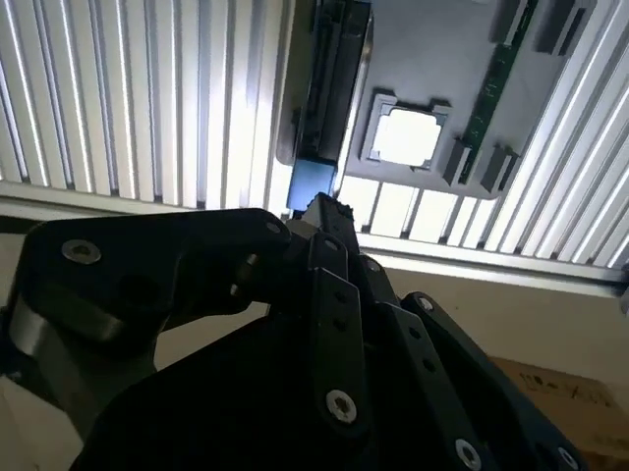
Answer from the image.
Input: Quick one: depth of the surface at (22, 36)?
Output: about 29.4 cm
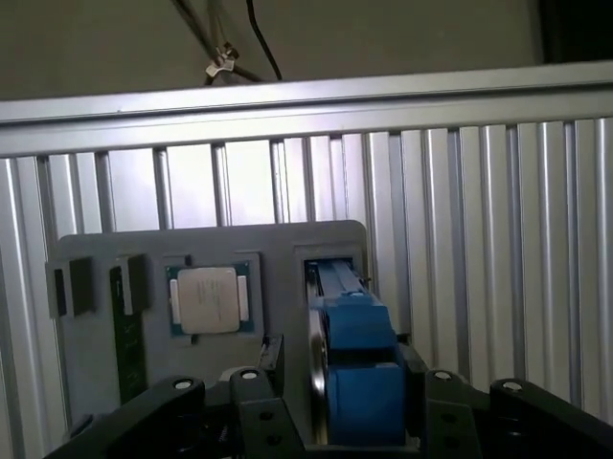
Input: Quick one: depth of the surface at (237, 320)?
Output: about 23.7 cm
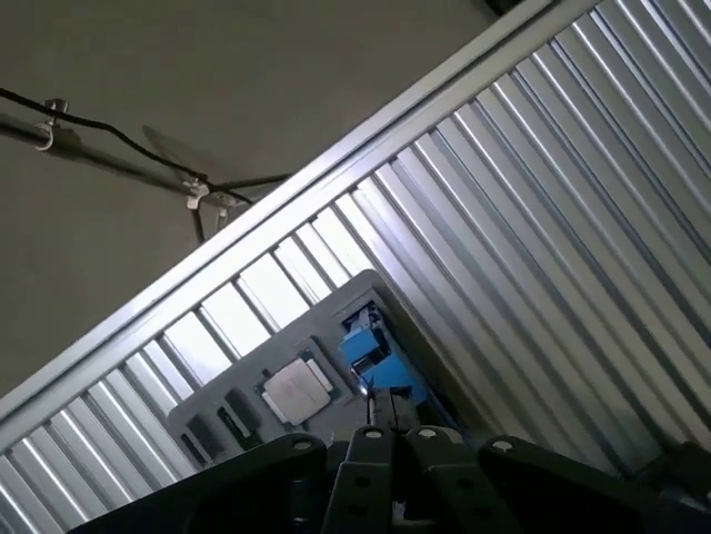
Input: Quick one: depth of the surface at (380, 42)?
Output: about 112.7 cm
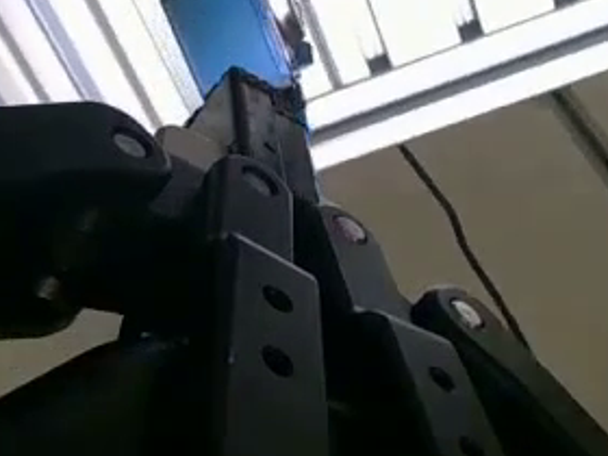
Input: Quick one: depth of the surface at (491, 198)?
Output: about 137.0 cm
